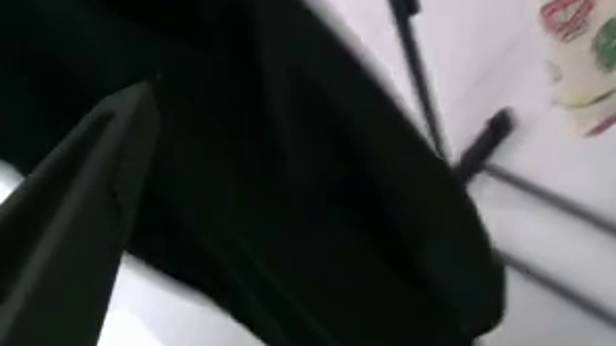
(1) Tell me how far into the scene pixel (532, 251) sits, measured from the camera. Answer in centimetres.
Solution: Pixel (532, 251) sits about 112.6 cm away.
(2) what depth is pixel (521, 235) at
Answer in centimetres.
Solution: 114.9 cm from the camera.
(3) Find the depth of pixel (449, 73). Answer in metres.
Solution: 1.408 m from the camera.
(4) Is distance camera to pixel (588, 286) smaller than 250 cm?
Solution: yes
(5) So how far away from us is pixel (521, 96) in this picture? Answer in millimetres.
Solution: Roughly 1312 mm.
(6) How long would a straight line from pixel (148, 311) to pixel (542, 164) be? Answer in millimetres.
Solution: My estimate is 787 mm.
